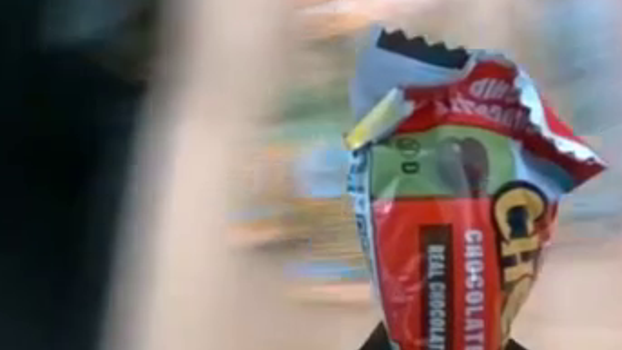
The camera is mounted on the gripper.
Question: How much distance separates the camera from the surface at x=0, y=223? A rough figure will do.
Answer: About 319 mm

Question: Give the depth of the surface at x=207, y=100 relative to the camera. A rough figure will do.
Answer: About 309 mm

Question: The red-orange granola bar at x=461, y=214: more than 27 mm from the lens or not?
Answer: Yes

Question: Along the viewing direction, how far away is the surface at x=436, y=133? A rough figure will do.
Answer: About 72 mm

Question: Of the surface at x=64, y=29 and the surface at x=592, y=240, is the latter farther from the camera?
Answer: No

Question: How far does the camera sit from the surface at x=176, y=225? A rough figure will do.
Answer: About 296 mm

